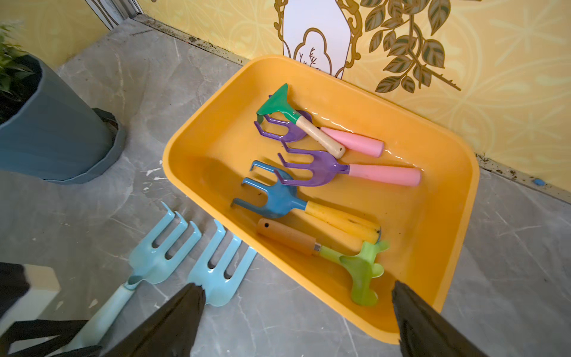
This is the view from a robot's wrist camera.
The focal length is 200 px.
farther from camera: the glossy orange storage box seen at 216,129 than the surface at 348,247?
yes
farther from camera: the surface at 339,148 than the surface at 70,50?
no
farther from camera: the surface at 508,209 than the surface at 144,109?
no
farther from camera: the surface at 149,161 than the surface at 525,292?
yes
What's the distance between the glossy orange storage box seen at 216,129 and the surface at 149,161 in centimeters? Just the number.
13.2
